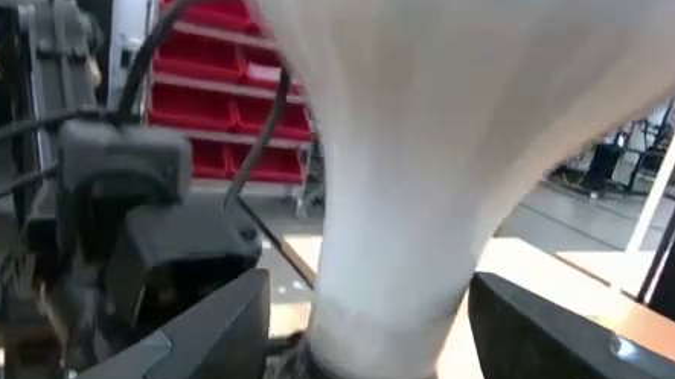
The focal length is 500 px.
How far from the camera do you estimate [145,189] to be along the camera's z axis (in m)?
0.221

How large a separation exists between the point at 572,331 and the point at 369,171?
4.3 centimetres

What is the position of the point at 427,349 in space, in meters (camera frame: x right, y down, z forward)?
(0.019, 0.034, 0.105)

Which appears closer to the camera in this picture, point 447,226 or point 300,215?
point 447,226

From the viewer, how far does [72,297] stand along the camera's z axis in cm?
23.6

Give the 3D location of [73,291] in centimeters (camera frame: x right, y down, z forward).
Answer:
(-13.0, 5.0, 23.8)

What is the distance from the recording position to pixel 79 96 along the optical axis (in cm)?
37.1

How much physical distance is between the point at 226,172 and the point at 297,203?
0.567m

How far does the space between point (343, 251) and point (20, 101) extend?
1.194 ft

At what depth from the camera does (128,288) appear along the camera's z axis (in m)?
0.203

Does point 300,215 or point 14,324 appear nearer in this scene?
point 14,324

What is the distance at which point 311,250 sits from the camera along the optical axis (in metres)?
0.994

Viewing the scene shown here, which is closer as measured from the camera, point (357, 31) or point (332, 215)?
point (357, 31)

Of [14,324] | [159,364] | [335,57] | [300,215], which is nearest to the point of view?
[159,364]

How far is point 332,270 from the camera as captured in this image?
0.103 meters

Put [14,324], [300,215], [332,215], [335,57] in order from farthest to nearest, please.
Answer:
[300,215] > [14,324] > [332,215] > [335,57]

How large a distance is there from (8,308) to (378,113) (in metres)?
0.480

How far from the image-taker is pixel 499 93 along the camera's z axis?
0.077m

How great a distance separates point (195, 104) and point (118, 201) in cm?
300.7

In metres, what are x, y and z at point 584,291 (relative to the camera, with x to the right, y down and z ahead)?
(0.546, 0.226, 1.092)

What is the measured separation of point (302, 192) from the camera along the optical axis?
3.524 meters

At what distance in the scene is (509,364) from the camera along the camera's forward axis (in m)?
0.086

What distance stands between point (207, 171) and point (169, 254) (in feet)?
10.132
